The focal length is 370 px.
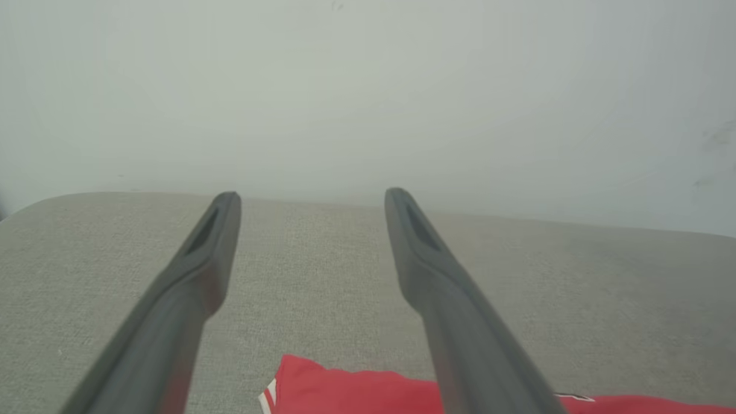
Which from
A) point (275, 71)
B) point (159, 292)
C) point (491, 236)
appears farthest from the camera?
point (275, 71)

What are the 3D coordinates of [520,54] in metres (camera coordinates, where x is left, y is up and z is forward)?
(-0.249, 0.252, 0.605)

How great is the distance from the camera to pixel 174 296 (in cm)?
6.7

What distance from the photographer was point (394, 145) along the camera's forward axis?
66.4 centimetres

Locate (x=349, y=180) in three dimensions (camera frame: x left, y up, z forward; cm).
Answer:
(3.6, 5.1, 69.1)

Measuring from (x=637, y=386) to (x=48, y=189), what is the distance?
36.37 inches

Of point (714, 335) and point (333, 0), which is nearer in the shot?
point (714, 335)

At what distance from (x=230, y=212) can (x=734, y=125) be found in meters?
0.961

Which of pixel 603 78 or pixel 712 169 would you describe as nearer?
pixel 603 78

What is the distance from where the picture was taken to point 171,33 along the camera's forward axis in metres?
0.534

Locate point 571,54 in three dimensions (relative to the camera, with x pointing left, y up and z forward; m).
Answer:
(-0.336, 0.254, 0.614)

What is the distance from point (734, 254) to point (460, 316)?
0.667 meters

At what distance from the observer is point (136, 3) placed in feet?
1.661

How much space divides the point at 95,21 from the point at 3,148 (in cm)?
33.5

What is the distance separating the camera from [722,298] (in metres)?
0.430

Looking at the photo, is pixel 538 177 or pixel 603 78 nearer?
pixel 603 78

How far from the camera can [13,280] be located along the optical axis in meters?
0.310

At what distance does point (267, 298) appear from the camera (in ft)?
1.088

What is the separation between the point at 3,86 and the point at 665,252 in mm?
1058

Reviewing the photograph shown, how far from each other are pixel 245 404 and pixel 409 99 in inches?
20.28

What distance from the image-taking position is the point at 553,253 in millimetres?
466

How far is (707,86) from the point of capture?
2.187ft

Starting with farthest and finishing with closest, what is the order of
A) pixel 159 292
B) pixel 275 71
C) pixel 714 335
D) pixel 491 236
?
pixel 275 71 → pixel 491 236 → pixel 714 335 → pixel 159 292
